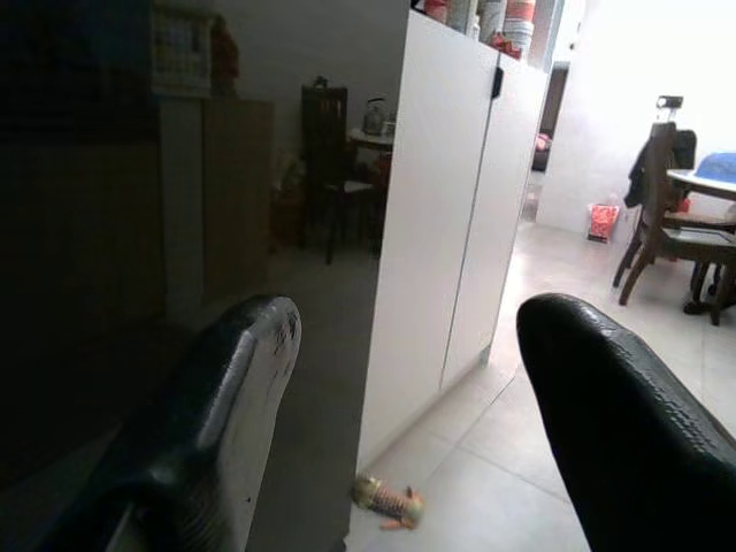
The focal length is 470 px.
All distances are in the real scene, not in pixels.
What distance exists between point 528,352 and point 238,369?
61mm

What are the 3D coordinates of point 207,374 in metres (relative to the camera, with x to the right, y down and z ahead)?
(-0.023, 0.014, 0.066)

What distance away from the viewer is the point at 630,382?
6.6 cm

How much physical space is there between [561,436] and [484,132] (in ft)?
3.596

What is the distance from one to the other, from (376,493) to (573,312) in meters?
1.045

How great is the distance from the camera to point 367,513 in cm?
104.6

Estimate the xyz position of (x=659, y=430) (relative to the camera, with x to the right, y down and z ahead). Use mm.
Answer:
(38, 20, 60)

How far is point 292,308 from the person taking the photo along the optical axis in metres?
0.098

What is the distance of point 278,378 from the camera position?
8.3cm

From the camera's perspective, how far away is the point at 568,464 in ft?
0.257

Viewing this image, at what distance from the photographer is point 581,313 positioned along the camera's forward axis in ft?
0.283

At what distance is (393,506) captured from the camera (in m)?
1.017

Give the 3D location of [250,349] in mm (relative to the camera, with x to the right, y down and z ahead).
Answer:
(-18, 12, 71)

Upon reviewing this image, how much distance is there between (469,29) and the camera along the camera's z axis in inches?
38.34

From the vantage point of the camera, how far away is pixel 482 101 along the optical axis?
40.43 inches
